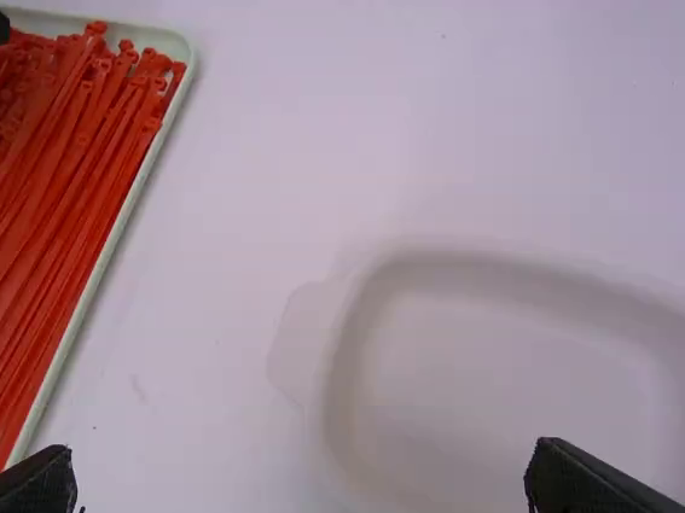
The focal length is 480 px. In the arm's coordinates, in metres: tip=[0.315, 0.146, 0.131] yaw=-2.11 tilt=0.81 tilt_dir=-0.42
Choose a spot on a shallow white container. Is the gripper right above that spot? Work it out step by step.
Shallow white container: pixel (494, 362)
Spot straight below the gripper: (341, 467)
Gap right in the image ≈ 0.083 m
Gap up in the image ≈ 0.052 m
Image right, in the arm's axes = (cos(yaw), sin(yaw)) = (cos(-2.11), sin(-2.11)) = (-0.513, -0.858)
Image up, in the arm's axes = (-sin(yaw), cos(yaw)) = (0.858, -0.513)
Move = gap right * image right + gap up * image up = 0.083 * (-0.513, -0.858) + 0.052 * (0.858, -0.513) = (0.002, -0.098) m
New position = tip + move = (0.315, 0.146) + (0.002, -0.098) = (0.317, 0.048) m
Distance to move = sqrt(0.002^2 + (-0.098)^2) = 0.098 m
Lined up (within 0.02 m)? 0.098 >= 0.02, so no
